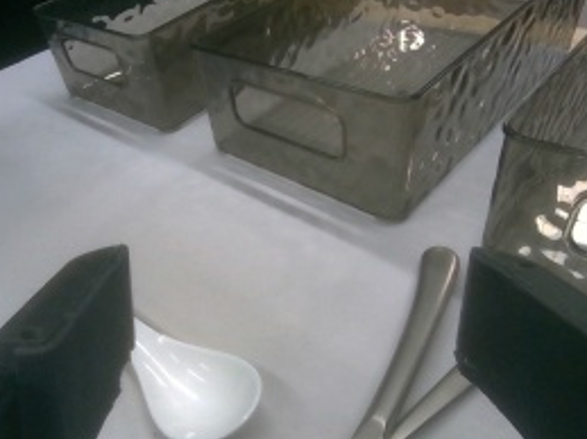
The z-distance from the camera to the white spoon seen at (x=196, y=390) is 21.4 centimetres.
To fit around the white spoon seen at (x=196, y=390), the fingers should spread 4.2 centimetres.
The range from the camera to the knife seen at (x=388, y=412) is 19.0 centimetres.
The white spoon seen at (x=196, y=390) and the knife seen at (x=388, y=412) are 8.1 centimetres apart.
